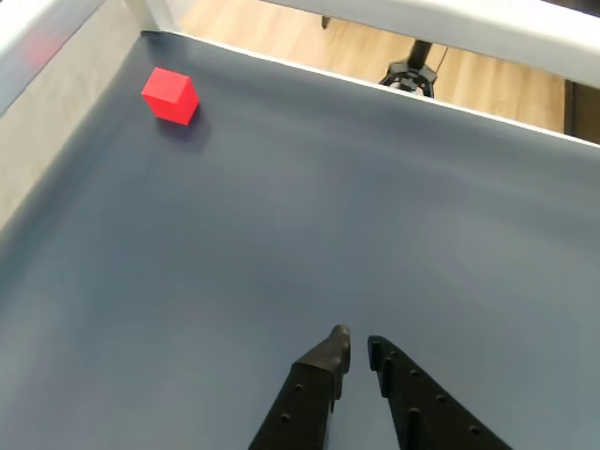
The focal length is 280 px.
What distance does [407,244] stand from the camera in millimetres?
245

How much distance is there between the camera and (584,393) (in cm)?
20.1

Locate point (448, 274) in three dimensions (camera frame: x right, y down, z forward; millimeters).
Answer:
(126, 42, 235)

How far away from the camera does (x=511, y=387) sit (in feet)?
0.675

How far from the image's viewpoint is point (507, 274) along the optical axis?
0.230m

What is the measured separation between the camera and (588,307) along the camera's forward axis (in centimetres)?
21.9

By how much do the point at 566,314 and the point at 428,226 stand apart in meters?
0.127

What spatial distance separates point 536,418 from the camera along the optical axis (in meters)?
0.199

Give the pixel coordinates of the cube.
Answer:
(170, 95)

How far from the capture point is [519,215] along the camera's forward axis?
24.3 centimetres

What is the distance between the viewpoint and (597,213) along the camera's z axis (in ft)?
0.796

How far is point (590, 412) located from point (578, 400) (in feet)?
0.038

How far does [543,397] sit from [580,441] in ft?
0.129

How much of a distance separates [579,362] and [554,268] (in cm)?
7.3

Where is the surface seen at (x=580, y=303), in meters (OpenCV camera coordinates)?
(0.231, 0.065, 0.221)
